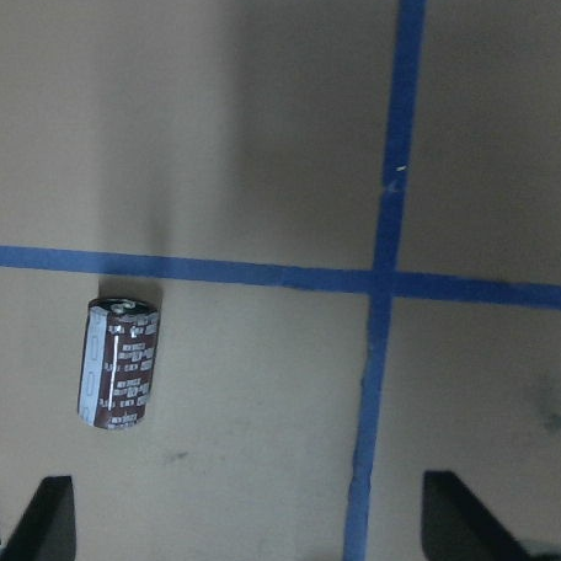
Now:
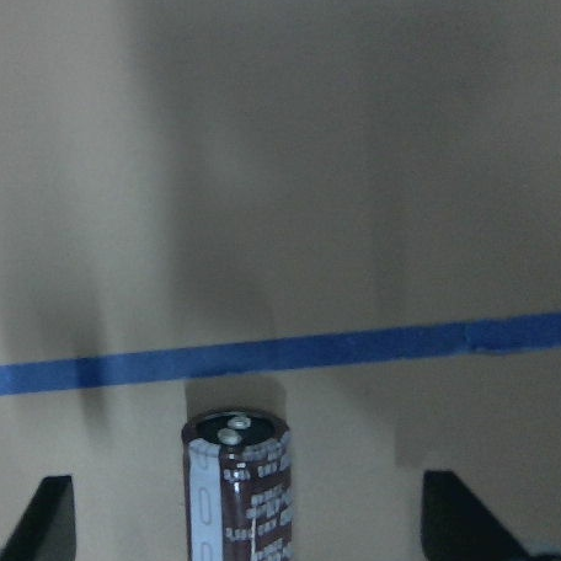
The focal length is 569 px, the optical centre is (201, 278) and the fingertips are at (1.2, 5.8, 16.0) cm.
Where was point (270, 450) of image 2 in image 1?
[139, 318]
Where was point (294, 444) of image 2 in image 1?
[163, 328]
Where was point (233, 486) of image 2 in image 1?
[113, 337]
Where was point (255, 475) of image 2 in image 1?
[127, 331]
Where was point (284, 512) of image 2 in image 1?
[145, 362]
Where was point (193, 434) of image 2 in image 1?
[95, 304]
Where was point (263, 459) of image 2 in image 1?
[134, 323]
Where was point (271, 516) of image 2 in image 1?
[135, 361]
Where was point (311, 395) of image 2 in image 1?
[181, 298]
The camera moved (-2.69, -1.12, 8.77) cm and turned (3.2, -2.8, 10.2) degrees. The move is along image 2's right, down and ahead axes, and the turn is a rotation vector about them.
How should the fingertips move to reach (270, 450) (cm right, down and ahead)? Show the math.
Same point in image 1: (139, 318)
Lens distortion: small
With the camera's turn undone = (139, 318) rotated by (-3.2, 2.8, -10.2) degrees = (177, 358)
Parallax in x = 177 − 270 = -93 px
Pixels from centre = 177 − 201 = -24 px
Depth = (focal length × move right − pixels from centre × move ahead) ÷ parallax = (569 × (-2.69) − (-24) × 8.77) ÷ (-93) = (-1530.61 − (-210.48)) ÷ (-93) = -1320.13 ÷ (-93) = 14.2 cm
Right of the camera = (x − centre x) × depth ÷ focal length = (270 − 201) × 14.2 ÷ 569 = 1.7 cm
Down from the camera = (y − centre y) × depth ÷ focal length = (450 − 278) × 14.2 ÷ 569 = 4.3 cm
From the fingertips = (right, down, depth) − fingertips = (1.7, 4.3, 14.2) − (1.2, 5.8, 16.0) = (0.5, -1.5, -1.8) cm
Between the fingers? maybe
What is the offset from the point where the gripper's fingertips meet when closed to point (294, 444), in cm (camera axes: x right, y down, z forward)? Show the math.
Same point in image 1: (163, 328)
Lens distortion: small
With the camera's turn undone = (163, 328) rotated by (-3.2, 2.8, -10.2) degrees = (203, 363)
Parallax in x = 203 − 294 = -91 px
Pixels from centre = 203 − 201 = 2 px
Depth = (focal length × move right − pixels from centre × move ahead) ÷ parallax = (569 × (-2.69) − 2 × 8.77) ÷ (-91) = (-1530.61 − 17.54) ÷ (-91) = -1548.15 ÷ (-91) = 17.0 cm
Right of the camera = (x − centre x) × depth ÷ focal length = (294 − 201) × 17.0 ÷ 569 = 2.8 cm
Down from the camera = (y − centre y) × depth ÷ focal length = (444 − 278) × 17.0 ÷ 569 = 5.0 cm
From the fingertips = (right, down, depth) − fingertips = (2.8, 5.0, 17.0) − (1.2, 5.8, 16.0) = (1.6, -0.8, 1.0) cm
Between the fingers? maybe
